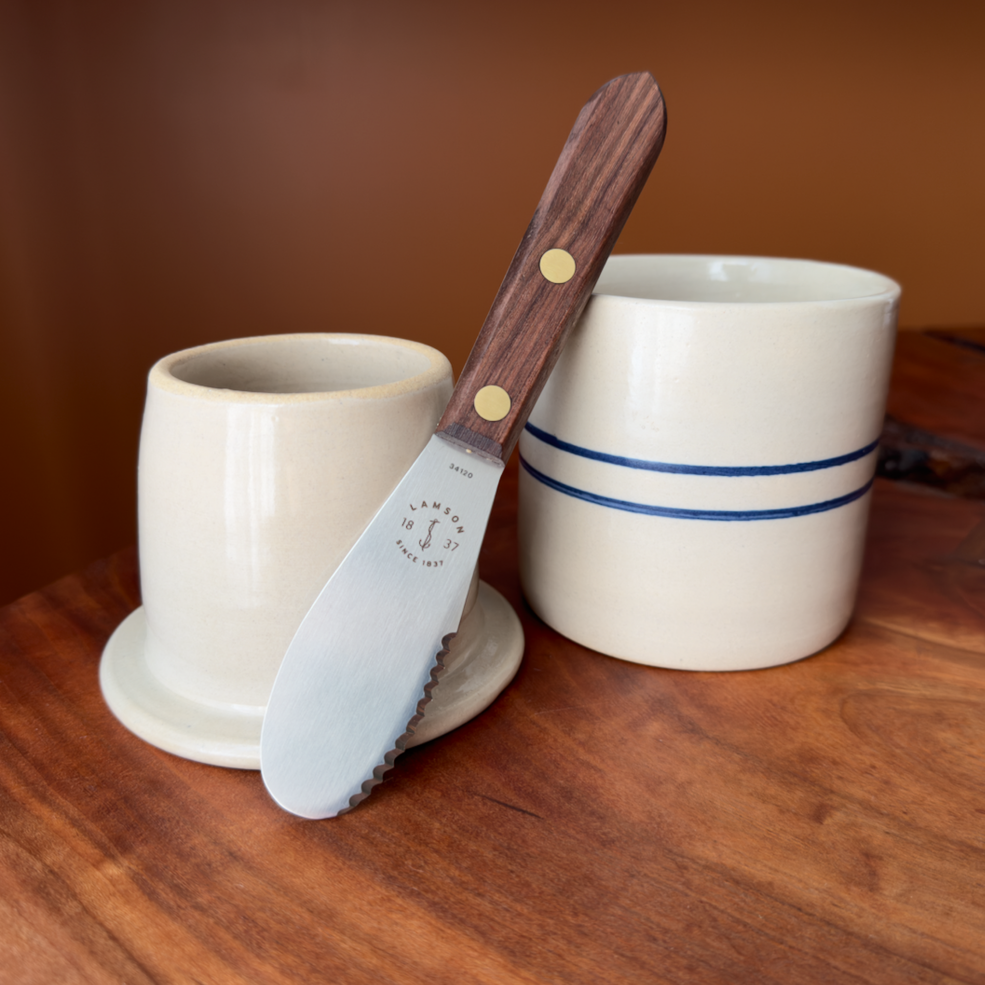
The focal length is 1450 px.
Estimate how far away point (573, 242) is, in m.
0.358
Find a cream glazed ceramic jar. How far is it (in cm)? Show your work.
Position in the image: (272, 529)
Opposite edges: (192, 756), (343, 337)
Span in pixels = √((343 - 192)² + (756 - 337)²) = 445 px
True span ≈ 10.6 cm
Depth = focal length · true span / span in pixels = 1450 · 10.6 / 445 = 34.5 cm
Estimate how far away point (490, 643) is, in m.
0.387
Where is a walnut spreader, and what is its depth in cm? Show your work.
Position in the image: (449, 485)
Opposite edges: (289, 810), (644, 72)
Span in pixels = √((644 - 289)² + (810 - 72)²) = 819 px
True span ≈ 19.2 cm
Depth = focal length · true span / span in pixels = 1450 · 19.2 / 819 = 34.0 cm
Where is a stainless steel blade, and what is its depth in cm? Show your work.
Position in the image: (381, 641)
Opposite edges: (286, 809), (470, 452)
Span in pixels = √((470 - 286)² + (809 - 452)²) = 402 px
True span ≈ 9.2 cm
Depth = focal length · true span / span in pixels = 1450 · 9.2 / 402 = 33.2 cm
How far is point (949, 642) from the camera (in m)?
0.402
